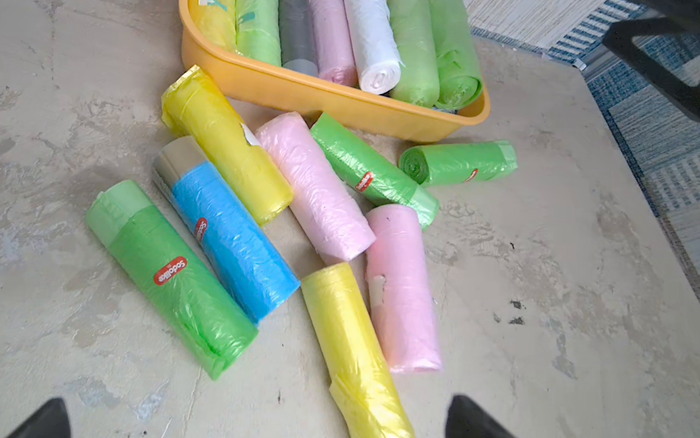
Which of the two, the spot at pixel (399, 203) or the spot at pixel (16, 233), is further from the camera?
The spot at pixel (399, 203).
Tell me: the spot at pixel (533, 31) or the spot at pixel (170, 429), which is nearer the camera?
The spot at pixel (170, 429).
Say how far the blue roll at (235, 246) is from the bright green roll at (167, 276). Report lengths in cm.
5.3 centimetres.
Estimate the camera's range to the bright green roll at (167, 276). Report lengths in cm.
24.5 centimetres.
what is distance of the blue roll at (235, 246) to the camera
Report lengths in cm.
27.8 centimetres.
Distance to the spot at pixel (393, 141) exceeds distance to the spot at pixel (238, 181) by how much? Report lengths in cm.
16.0 centimetres.
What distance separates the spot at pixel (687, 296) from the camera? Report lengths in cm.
65.1 centimetres.
